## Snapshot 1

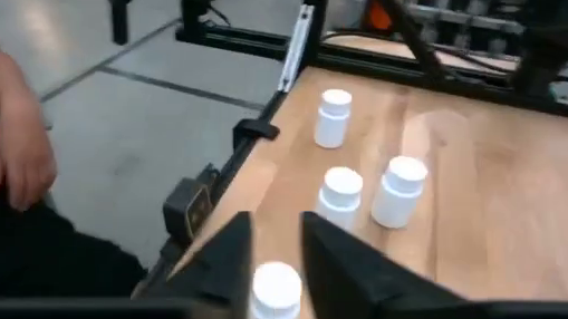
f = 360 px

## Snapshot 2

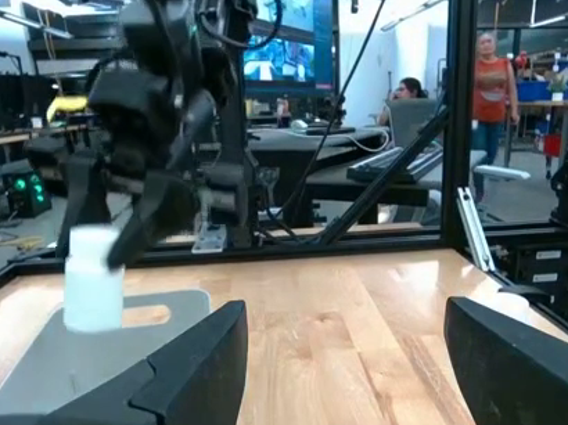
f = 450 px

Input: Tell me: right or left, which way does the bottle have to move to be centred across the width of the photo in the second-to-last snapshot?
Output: left
